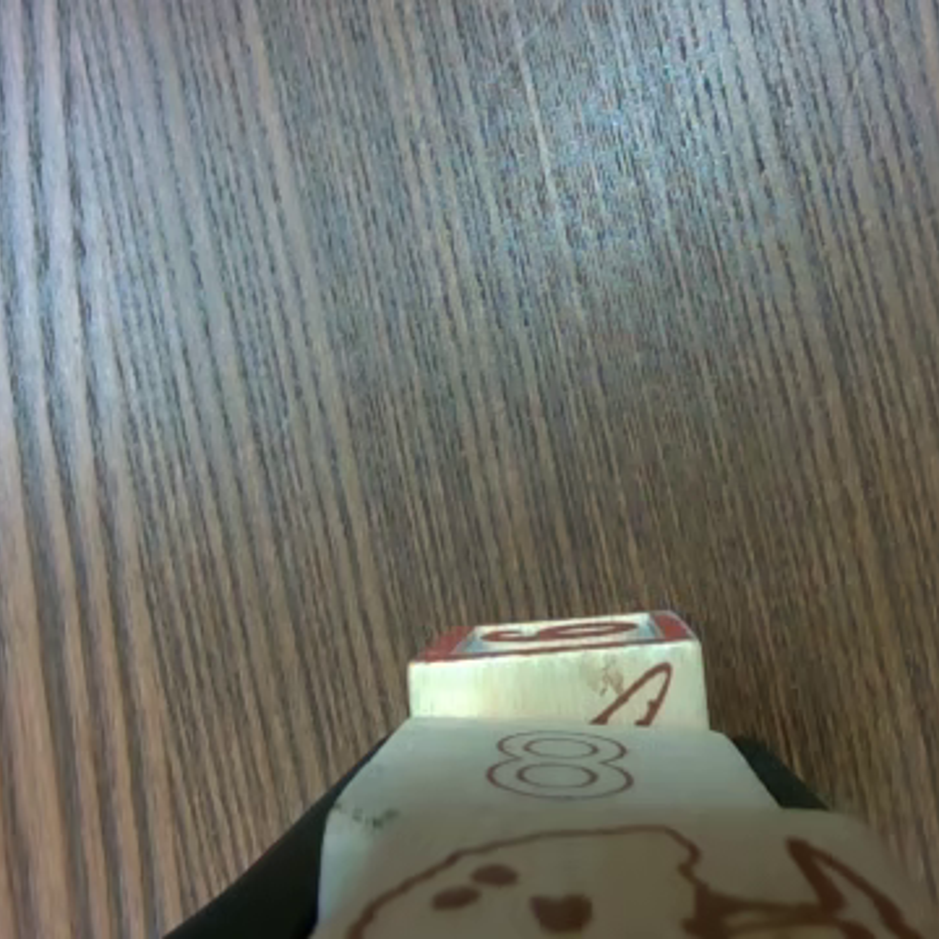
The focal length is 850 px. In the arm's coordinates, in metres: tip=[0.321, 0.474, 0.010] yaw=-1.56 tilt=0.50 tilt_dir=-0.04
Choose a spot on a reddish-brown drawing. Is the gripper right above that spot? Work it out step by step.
Reddish-brown drawing: at (543, 877)
Spot straight below the gripper: (569, 737)
Gap right in the picture ≈ -0.002 m
Gap up in the picture ≈ 0.006 m (as if seen from straight overhead; perspective puts the point's pixel below the landing spot)
Picture right, in the arm's axes = (cos(yaw), sin(yaw)) = (cos(-1.56), sin(-1.56)) = (0.011, -1.000)
Picture up, in the arm's axes = (-sin(yaw), cos(yaw)) = (1.000, 0.011)
Move = gap right × picture right + gap up × picture up = -0.002 × (0.011, -1.000) + 0.006 × (1.000, 0.011) = (0.006, 0.002) m
New position = tip + move = (0.321, 0.474) + (0.006, 0.002) = (0.327, 0.476) m
Length of the move = √(0.006² + 0.002²) = 0.006 m
Lined up (within 0.02 m)? 0.006 < 0.02, so yes
